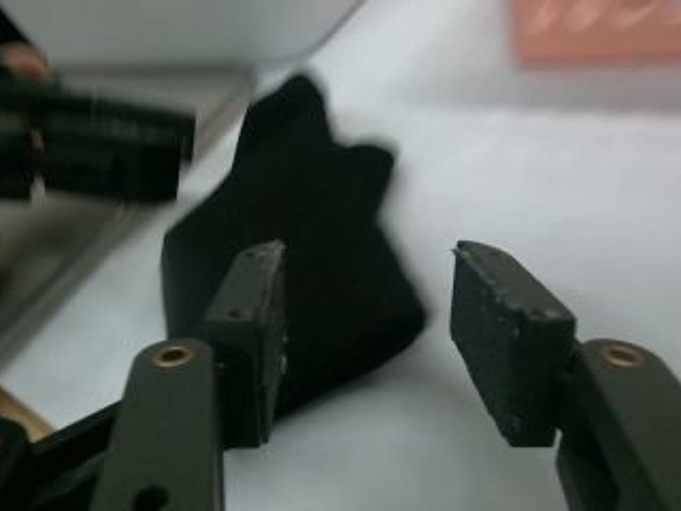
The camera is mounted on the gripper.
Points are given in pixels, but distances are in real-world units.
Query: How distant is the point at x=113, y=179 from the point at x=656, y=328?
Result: 15.8 centimeters
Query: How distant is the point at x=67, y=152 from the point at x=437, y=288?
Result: 11.9 centimeters
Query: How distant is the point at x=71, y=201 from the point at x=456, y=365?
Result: 22.0 centimeters
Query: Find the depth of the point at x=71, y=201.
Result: 24.3 centimeters
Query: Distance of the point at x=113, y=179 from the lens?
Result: 14.6 centimeters
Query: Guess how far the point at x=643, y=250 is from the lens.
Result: 12.6 centimeters
